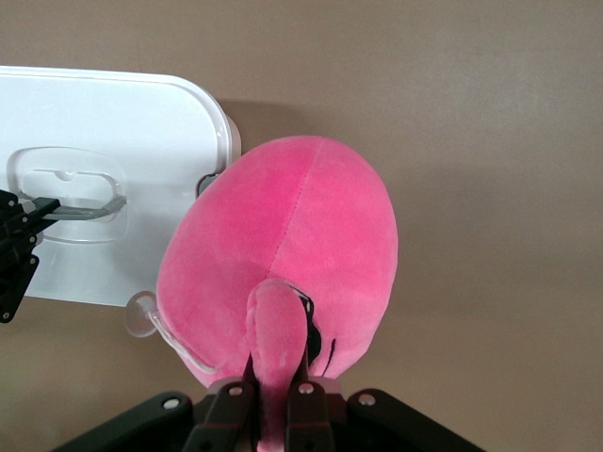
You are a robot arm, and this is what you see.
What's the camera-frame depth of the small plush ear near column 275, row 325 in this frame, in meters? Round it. 0.13
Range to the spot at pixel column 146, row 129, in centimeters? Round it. 33
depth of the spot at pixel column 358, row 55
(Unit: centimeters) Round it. 44
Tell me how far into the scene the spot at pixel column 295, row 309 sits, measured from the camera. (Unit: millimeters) 134
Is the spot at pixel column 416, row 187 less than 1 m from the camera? yes
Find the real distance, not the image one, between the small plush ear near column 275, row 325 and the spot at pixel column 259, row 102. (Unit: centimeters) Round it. 40
